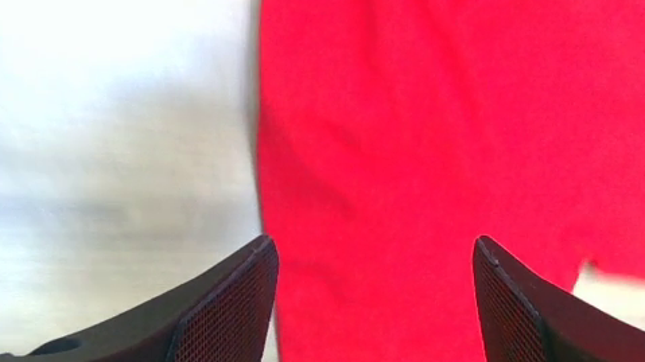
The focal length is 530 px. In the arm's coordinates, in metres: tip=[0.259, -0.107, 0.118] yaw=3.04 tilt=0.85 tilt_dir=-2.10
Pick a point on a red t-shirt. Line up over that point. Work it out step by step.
Red t-shirt: at (554, 54)
Going straight down, the gripper lands at: (287, 199)
Error right in the picture ≈ 0.148 m
Error up in the picture ≈ 0.071 m
Picture right, in the arm's axes = (cos(yaw), sin(yaw)) = (cos(3.04), sin(3.04)) = (-0.995, 0.101)
Picture up, in the arm's axes = (-sin(yaw), cos(yaw)) = (-0.101, -0.995)
Move = error right × picture right + error up × picture up = 0.148 × (-0.995, 0.101) + 0.071 × (-0.101, -0.995) = (-0.154, -0.056) m
Goal = tip + move = (0.259, -0.107) + (-0.154, -0.056) = (0.105, -0.163) m
Distance to move = √((-0.154)² + (-0.056)²) = 0.164 m
Already lined up (within 0.02 m)? 0.164 ≥ 0.02, so no
